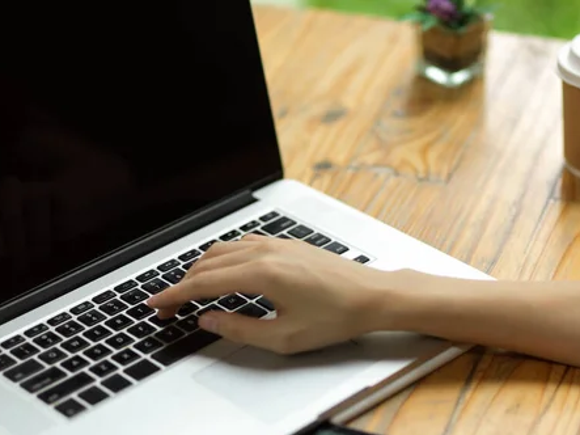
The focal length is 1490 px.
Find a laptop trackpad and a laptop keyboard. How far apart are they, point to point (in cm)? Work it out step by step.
Laptop trackpad: pixel (280, 378), depth ≈ 101.6 cm
Laptop keyboard: pixel (130, 329), depth ≈ 105.7 cm
Offset across the image ≈ 11.3 cm
Depth offset = 105.7 - 101.6 = 4.1 cm
Straight-line distance = √(offset across the image² + depth offset²) = √(11.3² + 4.1²) = 12.0 cm
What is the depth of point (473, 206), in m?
1.23
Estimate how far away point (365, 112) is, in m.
1.36
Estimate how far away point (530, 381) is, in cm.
103.4
